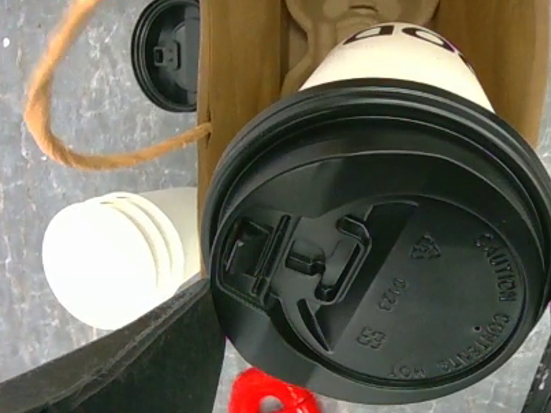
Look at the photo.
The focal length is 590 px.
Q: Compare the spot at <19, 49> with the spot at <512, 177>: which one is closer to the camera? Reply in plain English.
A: The closer one is the spot at <512, 177>.
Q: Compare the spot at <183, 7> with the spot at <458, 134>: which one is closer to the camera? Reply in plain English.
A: The closer one is the spot at <458, 134>.
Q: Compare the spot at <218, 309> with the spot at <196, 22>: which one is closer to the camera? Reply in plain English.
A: The closer one is the spot at <218, 309>.
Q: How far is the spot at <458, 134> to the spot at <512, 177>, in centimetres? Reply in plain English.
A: I get 1.5 cm.
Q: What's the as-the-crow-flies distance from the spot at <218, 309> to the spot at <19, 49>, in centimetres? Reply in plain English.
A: I'd say 55.3 cm.
